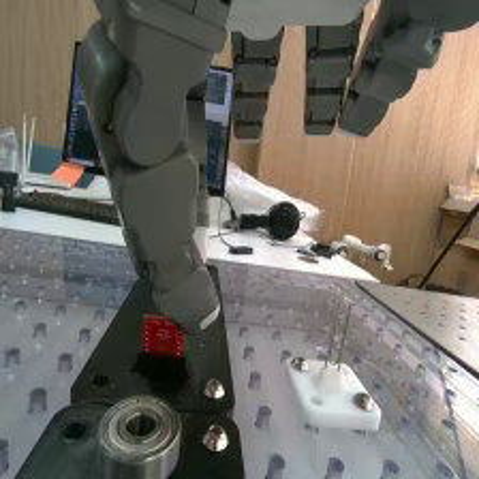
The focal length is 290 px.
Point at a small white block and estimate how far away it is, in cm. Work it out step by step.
Pixel: (326, 394)
Endpoints: (331, 425), (335, 364)
Apparent size = √((335 − 331)² + (425 − 364)²) = 61 px
Actual size ≈ 3.1 cm
Depth = focal length × actual size / apparent size = 290 × 3.1 / 61 = 14.7 cm
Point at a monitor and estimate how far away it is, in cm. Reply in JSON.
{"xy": [80, 146], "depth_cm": 96.8}
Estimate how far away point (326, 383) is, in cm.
15.4
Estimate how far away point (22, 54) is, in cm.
241.5
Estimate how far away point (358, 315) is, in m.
0.279
